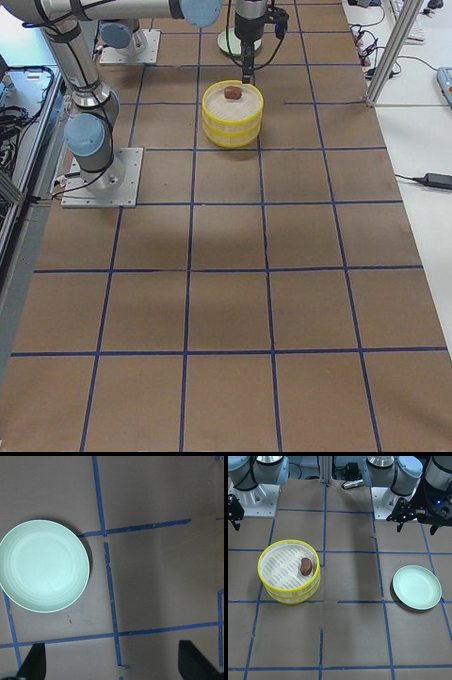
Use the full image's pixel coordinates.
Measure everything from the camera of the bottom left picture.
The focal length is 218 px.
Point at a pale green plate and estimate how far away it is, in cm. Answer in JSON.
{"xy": [42, 572], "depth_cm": 48.5}
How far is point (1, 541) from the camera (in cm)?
47.9
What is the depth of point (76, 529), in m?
0.471
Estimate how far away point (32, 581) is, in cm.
48.8
